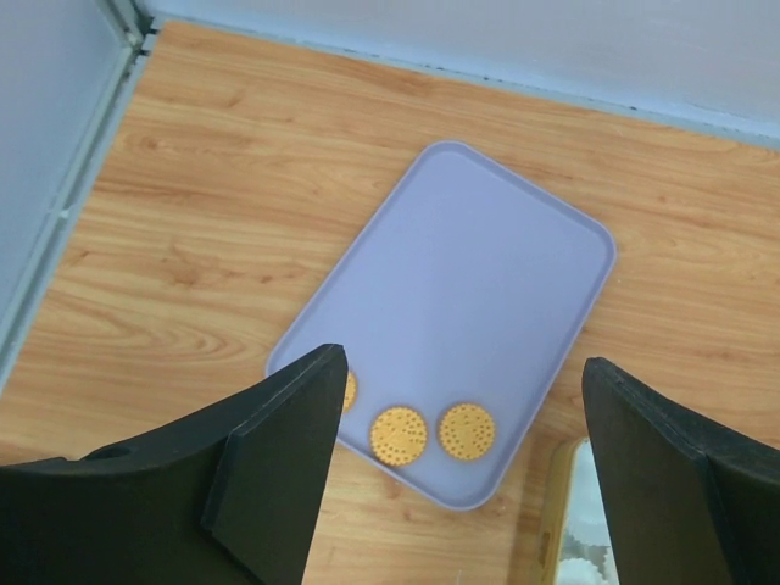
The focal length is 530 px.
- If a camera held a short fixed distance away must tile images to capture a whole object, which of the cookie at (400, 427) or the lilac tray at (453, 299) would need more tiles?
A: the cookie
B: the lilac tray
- B
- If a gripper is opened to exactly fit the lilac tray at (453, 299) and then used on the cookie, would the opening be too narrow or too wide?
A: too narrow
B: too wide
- B
